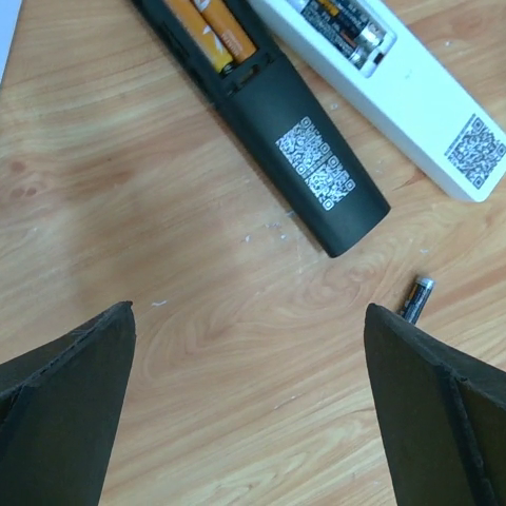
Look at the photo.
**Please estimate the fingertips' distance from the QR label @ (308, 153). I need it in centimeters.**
9 cm.

